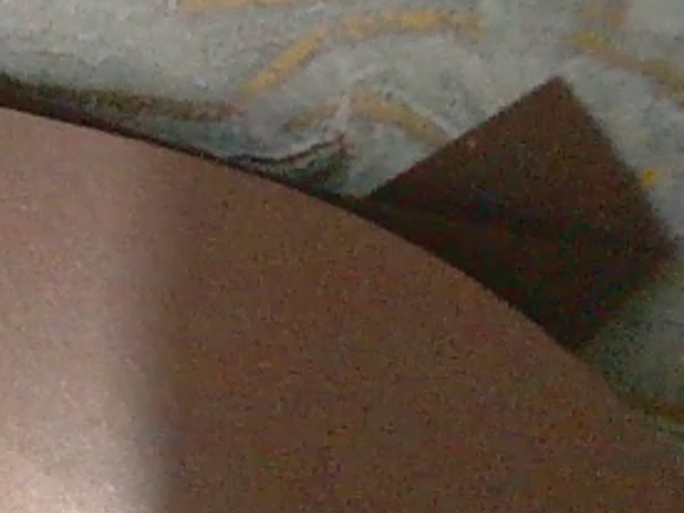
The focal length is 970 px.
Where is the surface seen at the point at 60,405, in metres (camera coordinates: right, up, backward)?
(-0.029, -0.015, -0.096)

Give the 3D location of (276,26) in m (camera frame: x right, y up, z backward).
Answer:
(-0.005, 0.015, -0.066)

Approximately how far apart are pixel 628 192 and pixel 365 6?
0.063 ft

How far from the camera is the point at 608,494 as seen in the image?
5.6cm

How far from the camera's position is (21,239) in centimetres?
8.7

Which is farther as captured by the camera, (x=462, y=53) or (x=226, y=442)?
(x=226, y=442)

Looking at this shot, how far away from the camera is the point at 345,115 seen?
0.218ft

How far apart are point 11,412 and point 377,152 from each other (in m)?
0.059

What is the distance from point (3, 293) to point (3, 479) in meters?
0.032

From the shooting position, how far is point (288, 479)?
77 millimetres

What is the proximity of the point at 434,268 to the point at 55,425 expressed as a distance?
5.4 centimetres

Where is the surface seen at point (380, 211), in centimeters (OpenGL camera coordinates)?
(0.2, 0.3, -6.9)

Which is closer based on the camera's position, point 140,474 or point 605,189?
point 605,189

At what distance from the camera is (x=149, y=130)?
7.7 cm

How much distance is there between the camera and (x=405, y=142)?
65mm

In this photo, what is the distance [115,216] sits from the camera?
7.8 centimetres

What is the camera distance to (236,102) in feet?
0.232

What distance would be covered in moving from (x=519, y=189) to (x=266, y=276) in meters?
0.019

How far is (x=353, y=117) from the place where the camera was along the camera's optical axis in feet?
0.218

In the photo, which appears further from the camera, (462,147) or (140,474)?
(140,474)
